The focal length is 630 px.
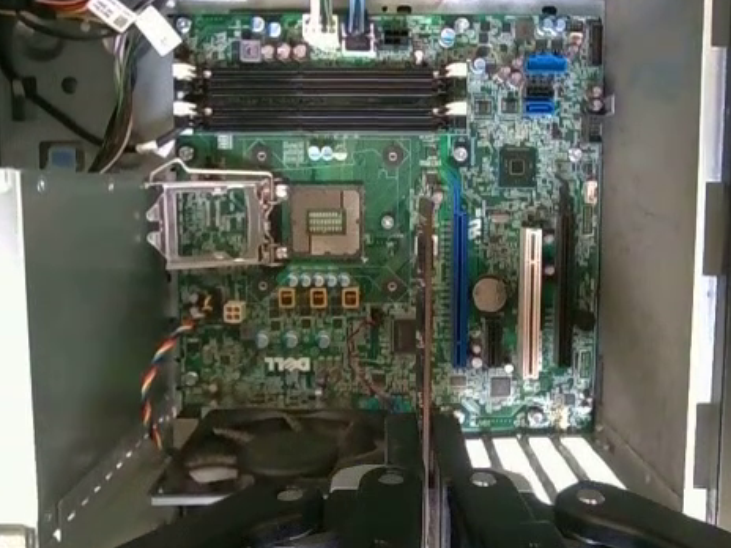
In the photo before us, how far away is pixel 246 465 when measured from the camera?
0.872ft

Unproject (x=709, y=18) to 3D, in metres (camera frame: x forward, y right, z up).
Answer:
(0.198, 0.114, 0.085)

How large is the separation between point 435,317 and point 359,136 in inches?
4.47

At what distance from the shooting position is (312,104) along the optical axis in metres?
0.345

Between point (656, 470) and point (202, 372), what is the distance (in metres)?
0.249

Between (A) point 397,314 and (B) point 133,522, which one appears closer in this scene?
(B) point 133,522

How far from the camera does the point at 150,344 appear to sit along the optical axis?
1.132ft

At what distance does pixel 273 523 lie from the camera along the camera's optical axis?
0.103m

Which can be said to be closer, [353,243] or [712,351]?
[712,351]

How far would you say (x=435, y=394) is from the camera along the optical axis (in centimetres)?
37.4

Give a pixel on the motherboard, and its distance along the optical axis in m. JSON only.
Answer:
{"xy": [347, 314], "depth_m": 0.366}

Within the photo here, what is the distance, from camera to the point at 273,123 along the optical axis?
1.134 feet

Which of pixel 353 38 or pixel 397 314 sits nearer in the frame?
pixel 353 38

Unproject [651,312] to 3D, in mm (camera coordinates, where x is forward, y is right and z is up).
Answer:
(299, 139, -19)

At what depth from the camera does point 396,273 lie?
362 mm

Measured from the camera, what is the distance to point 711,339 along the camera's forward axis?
0.213m

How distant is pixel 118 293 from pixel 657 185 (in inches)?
10.31

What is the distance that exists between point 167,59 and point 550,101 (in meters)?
0.221
